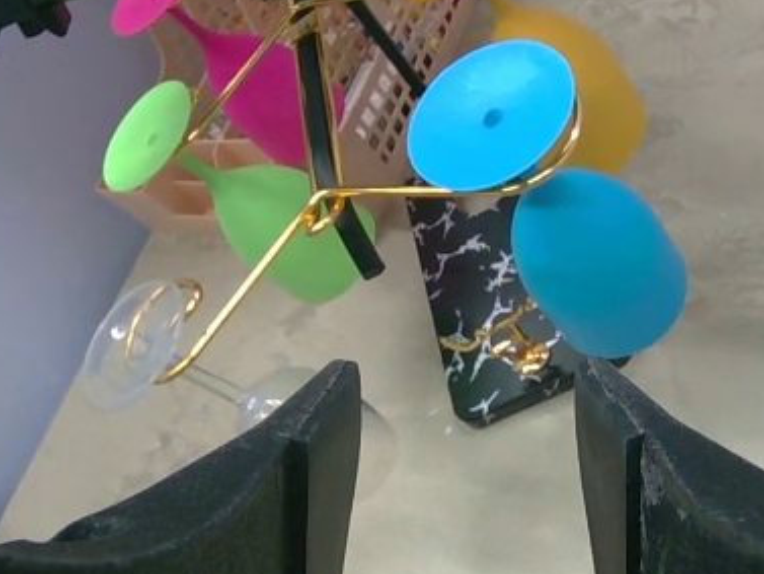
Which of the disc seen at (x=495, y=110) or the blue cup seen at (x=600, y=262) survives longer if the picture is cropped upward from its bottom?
the disc
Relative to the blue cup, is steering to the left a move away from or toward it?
away from
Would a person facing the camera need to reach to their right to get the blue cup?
no
